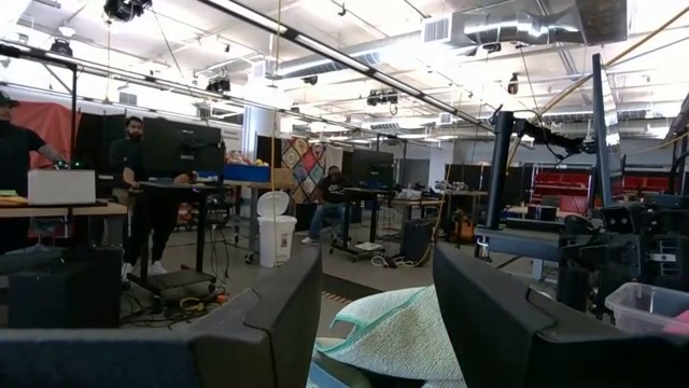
Input: Please estimate how far pixel (x=587, y=142) lies from pixel (x=37, y=259).
[A] 2.69 m
[B] 7.61 m
[C] 4.52 m
Output: A
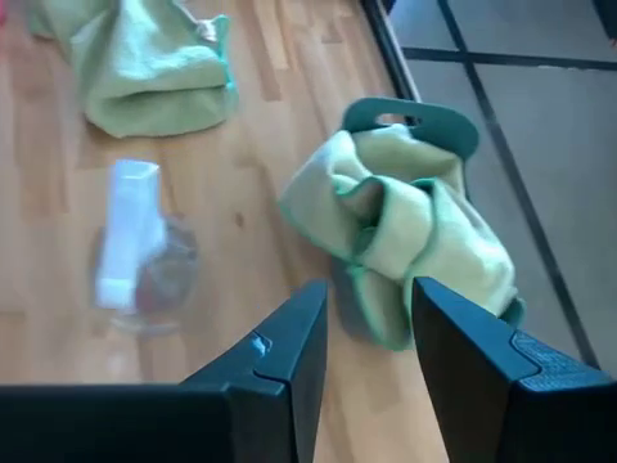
Input: Please estimate how far pixel (x=183, y=40) lies from pixel (x=557, y=302).
[A] 1.72 m
[B] 0.80 m
[C] 3.68 m
Output: A
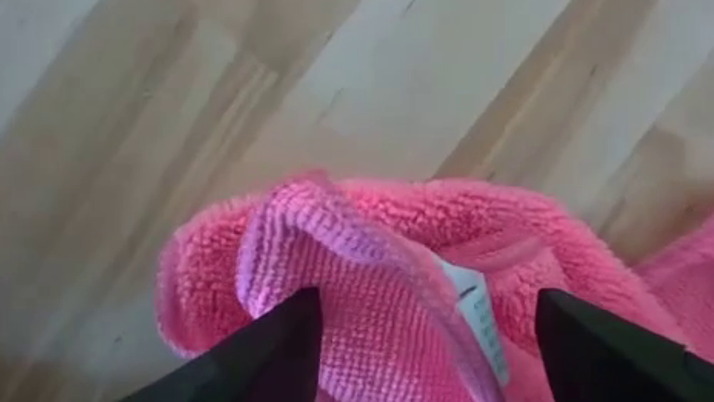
Input: Please estimate how far pixel (x=445, y=30) lies from pixel (x=620, y=239).
[A] 0.06 m
[B] 0.10 m
Output: B
